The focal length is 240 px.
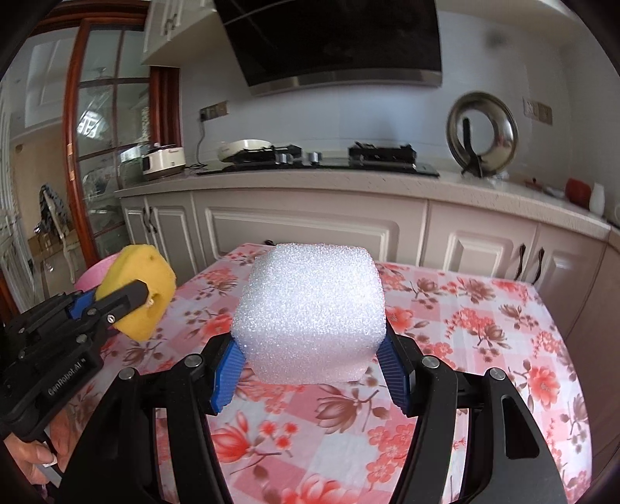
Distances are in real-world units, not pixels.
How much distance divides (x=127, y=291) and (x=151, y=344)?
0.901 feet

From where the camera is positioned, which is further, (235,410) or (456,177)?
(456,177)

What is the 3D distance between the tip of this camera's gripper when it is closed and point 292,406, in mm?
177

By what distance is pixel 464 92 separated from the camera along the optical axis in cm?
68.4

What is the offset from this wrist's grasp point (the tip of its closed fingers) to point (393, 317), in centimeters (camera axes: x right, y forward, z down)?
(13.4, 24.4, 6.5)

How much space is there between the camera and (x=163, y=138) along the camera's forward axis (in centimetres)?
133.1

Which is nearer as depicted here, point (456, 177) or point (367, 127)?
point (456, 177)

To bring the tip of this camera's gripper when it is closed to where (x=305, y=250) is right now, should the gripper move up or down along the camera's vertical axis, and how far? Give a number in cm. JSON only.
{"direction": "up", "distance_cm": 3.9}

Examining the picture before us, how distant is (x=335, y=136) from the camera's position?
3.349 ft

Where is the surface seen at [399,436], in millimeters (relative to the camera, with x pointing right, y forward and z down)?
(94, 190, 194)

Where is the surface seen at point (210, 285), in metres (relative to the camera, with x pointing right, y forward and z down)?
(-0.221, 0.485, 0.064)

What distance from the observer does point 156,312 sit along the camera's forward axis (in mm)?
151

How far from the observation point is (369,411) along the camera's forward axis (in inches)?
8.86

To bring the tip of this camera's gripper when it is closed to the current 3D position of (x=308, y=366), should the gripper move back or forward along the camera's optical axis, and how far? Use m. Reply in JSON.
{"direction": "back", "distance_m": 0.022}

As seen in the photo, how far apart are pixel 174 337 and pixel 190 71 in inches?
68.43

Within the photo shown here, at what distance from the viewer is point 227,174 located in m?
0.629

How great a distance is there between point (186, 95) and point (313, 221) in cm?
149.8

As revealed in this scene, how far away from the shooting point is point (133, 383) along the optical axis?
56mm

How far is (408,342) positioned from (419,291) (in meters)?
0.387

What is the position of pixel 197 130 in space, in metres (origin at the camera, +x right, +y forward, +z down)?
(-0.760, 1.303, -0.837)

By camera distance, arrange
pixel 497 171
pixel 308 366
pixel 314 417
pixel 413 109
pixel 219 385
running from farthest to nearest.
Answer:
1. pixel 413 109
2. pixel 497 171
3. pixel 314 417
4. pixel 308 366
5. pixel 219 385

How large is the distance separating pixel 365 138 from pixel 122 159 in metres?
1.513

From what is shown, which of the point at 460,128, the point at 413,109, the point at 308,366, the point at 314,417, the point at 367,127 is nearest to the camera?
the point at 308,366

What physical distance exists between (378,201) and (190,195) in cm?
63.5

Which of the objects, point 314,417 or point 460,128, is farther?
point 460,128

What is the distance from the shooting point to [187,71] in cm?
113.4

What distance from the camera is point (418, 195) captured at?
45.1 cm
